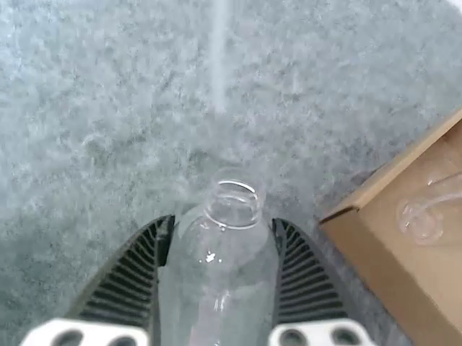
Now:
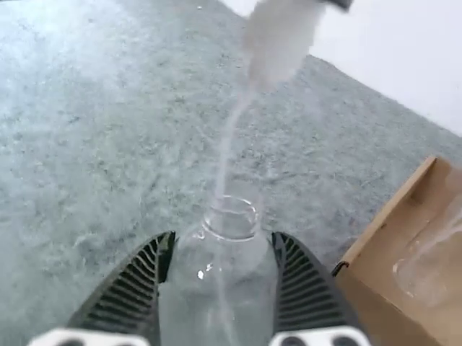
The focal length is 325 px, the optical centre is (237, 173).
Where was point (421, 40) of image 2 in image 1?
out of view
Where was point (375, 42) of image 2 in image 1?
out of view
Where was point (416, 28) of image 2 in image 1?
out of view
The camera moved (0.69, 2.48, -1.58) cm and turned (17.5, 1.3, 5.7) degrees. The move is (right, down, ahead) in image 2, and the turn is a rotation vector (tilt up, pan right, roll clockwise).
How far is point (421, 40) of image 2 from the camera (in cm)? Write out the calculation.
Match in image 1: out of view, so can't triangulate
Depth by eye ≈ 43.6 cm
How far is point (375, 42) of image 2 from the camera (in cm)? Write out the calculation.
Match in image 1: out of view, so can't triangulate
Depth by eye ≈ 47.7 cm
